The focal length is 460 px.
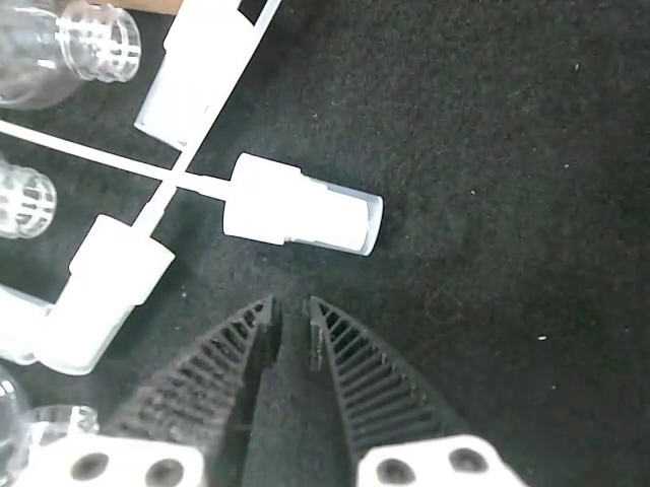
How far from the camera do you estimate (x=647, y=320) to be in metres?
0.132

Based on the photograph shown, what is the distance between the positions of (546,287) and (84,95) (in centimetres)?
15.5

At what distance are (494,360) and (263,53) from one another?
0.116 metres

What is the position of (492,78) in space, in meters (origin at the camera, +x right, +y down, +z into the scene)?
(0.052, -0.048, 0.140)

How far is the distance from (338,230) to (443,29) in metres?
0.070

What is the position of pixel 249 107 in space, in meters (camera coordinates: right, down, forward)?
(-0.022, -0.040, 0.143)

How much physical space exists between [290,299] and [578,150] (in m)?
0.096

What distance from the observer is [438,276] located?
13.7 cm

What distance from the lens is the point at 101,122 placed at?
0.491 ft

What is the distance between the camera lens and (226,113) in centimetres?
14.5

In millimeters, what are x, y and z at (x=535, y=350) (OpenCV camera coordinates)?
(62, 33, 134)

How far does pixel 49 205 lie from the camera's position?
14.7 centimetres

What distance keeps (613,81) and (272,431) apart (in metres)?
0.148

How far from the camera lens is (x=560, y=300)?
13.5cm

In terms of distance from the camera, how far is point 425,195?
0.138 metres

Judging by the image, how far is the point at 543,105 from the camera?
0.451 feet

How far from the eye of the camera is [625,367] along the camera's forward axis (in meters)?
0.132
